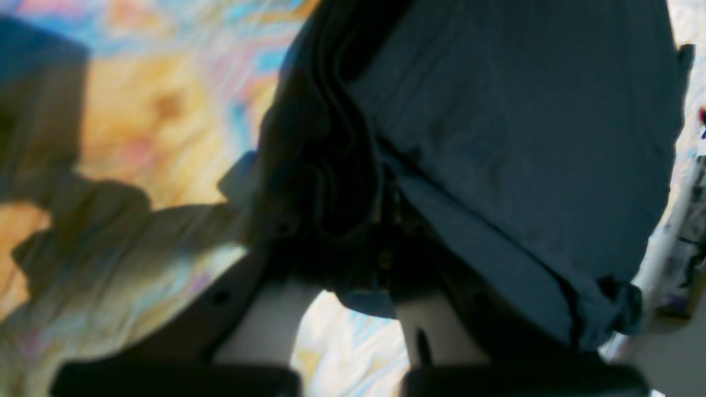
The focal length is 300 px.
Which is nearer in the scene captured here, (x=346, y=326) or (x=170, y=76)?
(x=170, y=76)

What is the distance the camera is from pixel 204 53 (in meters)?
0.081

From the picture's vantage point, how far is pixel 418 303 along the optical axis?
8.1 cm

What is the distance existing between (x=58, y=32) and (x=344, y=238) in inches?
3.28

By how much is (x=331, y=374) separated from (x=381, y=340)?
3.0 cm

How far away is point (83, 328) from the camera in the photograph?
0.285 ft

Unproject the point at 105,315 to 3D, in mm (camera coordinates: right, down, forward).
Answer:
(-73, 35, 89)

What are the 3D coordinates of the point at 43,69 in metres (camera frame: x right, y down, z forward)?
(-0.068, -0.029, 0.066)

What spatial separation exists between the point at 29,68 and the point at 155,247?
0.051 m

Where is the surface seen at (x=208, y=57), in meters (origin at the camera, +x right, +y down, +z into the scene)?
(-0.039, -0.038, 0.082)

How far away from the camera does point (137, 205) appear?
84 mm

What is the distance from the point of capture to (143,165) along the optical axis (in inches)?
3.22

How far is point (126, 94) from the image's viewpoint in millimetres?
75

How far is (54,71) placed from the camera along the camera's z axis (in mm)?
67

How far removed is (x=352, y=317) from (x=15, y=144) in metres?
0.125

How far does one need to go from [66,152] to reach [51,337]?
0.053 m

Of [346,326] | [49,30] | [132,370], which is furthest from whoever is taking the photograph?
[346,326]

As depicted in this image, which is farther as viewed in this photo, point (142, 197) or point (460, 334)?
point (142, 197)

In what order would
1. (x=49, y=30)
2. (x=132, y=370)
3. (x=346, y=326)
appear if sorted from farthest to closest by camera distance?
(x=346, y=326)
(x=49, y=30)
(x=132, y=370)

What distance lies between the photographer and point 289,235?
85 millimetres

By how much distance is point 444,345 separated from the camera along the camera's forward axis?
2.68 inches

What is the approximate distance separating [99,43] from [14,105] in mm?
22
